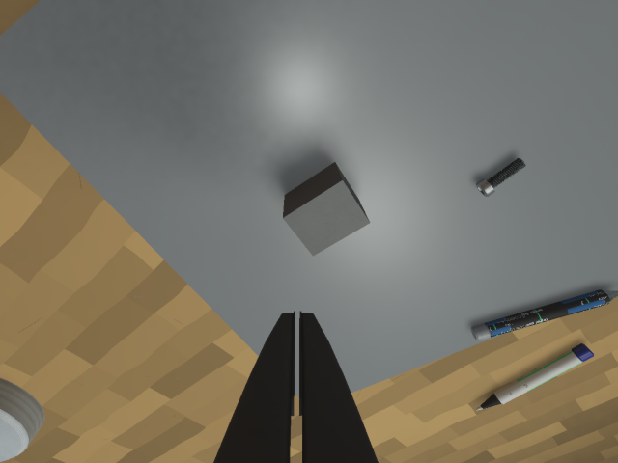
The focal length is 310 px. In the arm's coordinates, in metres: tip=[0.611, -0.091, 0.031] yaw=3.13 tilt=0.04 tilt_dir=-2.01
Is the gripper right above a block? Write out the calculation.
Block: pixel (323, 209)
Where the gripper would land: (296, 215)
Gap right in the image ≈ 0.013 m
Gap up in the image ≈ 0.016 m
Image right, in the arm's axes = (cos(yaw), sin(yaw)) = (cos(3.13), sin(3.13)) = (-1.000, 0.012)
Image up, in the arm's axes = (-sin(yaw), cos(yaw)) = (-0.012, -1.000)
Move = gap right · image right + gap up · image up = 0.013 · (-1.000, 0.012) + 0.016 · (-0.012, -1.000) = (-0.013, -0.016) m
Goal = tip + move = (0.611, -0.091) + (-0.013, -0.016) = (0.598, -0.107) m
Distance to move = √((-0.013)² + (-0.016)²) = 0.021 m
Lined up (within 0.02 m)? 0.021 ≥ 0.02, so no
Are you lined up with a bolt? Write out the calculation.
Bolt: pixel (499, 177)
Where the gripper would land: (296, 215)
Gap right in the image ≈ 0.108 m
Gap up in the image ≈ 0.025 m
Image right, in the arm's axes = (cos(yaw), sin(yaw)) = (cos(3.13), sin(3.13)) = (-1.000, 0.012)
Image up, in the arm's axes = (-sin(yaw), cos(yaw)) = (-0.012, -1.000)
Move = gap right · image right + gap up · image up = 0.108 · (-1.000, 0.012) + 0.025 · (-0.012, -1.000) = (-0.108, -0.024) m
Goal = tip + move = (0.611, -0.091) + (-0.108, -0.024) = (0.503, -0.115) m
Distance to move = √((-0.108)² + (-0.024)²) = 0.111 m
Lined up (within 0.02 m)? 0.111 ≥ 0.02, so no
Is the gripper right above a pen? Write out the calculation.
Pen: pixel (544, 313)
Where the gripper would land: (296, 215)
Gap right in the image ≈ 0.169 m
Gap up in the image ≈ -0.070 m
Image right, in the arm's axes = (cos(yaw), sin(yaw)) = (cos(3.13), sin(3.13)) = (-1.000, 0.012)
Image up, in the arm's axes = (-sin(yaw), cos(yaw)) = (-0.012, -1.000)
Move = gap right · image right + gap up · image up = 0.169 · (-1.000, 0.012) + (-0.070) · (-0.012, -1.000) = (-0.168, 0.072) m
Goal = tip + move = (0.611, -0.091) + (-0.168, 0.072) = (0.443, -0.019) m
Distance to move = √((-0.168)² + 0.072²) = 0.183 m
Lined up (within 0.02 m)? 0.183 ≥ 0.02, so no
